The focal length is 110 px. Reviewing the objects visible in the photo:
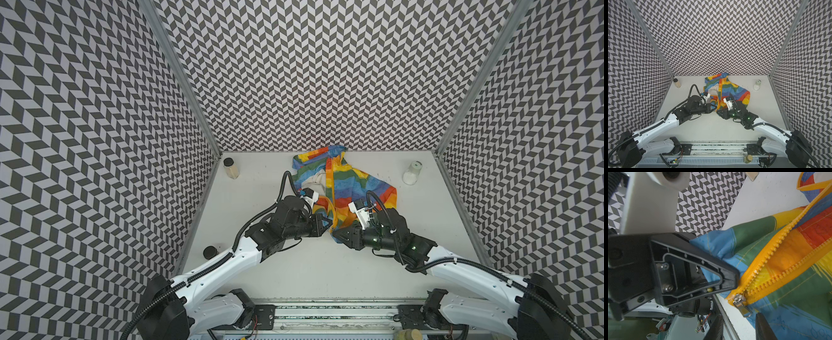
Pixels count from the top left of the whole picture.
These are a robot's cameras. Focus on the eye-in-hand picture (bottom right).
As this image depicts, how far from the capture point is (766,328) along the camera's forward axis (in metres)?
0.065

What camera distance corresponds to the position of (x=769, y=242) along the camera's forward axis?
83mm

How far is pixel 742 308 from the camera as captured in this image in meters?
0.091

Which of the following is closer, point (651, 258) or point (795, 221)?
point (795, 221)

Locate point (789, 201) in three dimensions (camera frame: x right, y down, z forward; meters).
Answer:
(0.222, -0.162, 0.312)

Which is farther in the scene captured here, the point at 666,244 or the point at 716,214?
the point at 716,214

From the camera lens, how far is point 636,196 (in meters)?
0.102

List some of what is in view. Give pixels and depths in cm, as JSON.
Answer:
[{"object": "silver slider", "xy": [738, 300], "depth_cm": 9.1}]

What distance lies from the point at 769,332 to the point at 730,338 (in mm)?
340

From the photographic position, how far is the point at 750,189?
1.866ft

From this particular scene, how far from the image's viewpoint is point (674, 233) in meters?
0.125

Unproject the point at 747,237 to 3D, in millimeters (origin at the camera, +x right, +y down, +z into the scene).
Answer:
(28, -16, 100)

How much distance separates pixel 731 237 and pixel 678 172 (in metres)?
0.073

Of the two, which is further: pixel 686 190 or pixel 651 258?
pixel 686 190

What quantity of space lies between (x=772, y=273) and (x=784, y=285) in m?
0.016

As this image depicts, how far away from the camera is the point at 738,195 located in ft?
2.153

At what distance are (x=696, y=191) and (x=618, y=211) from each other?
0.351m

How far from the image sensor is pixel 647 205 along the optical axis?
0.366ft
